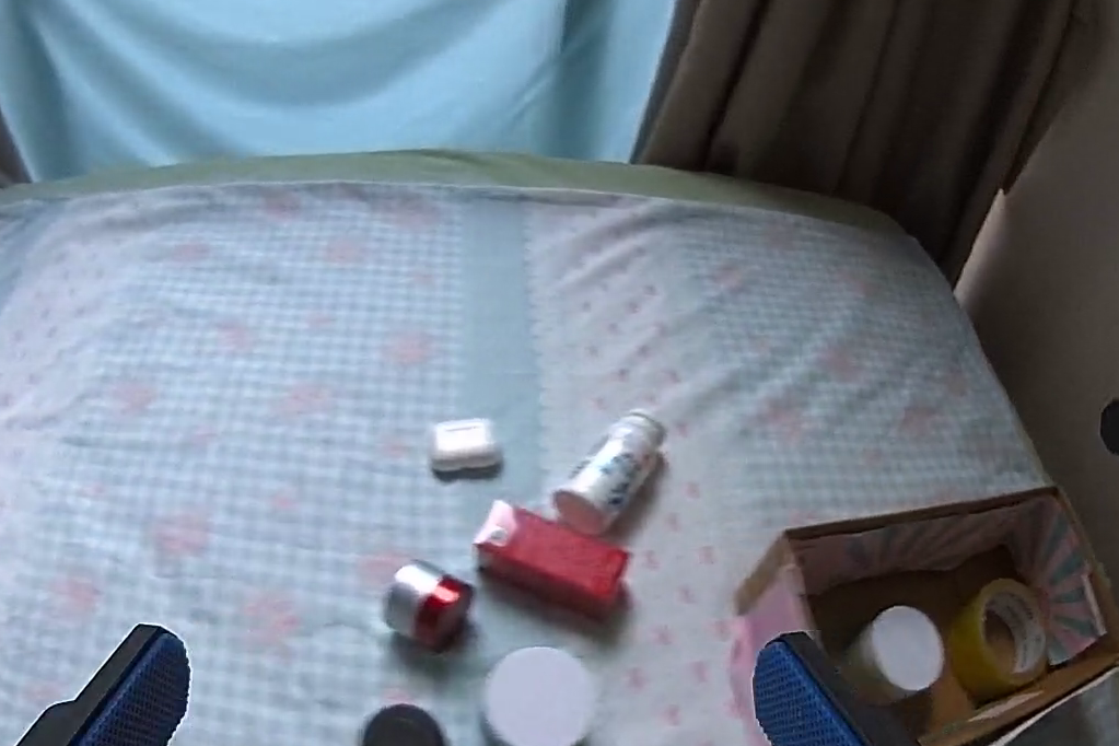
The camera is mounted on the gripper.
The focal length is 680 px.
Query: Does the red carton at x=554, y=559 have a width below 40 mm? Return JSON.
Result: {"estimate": false}
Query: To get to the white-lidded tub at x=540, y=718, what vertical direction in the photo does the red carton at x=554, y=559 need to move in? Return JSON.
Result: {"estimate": "down"}
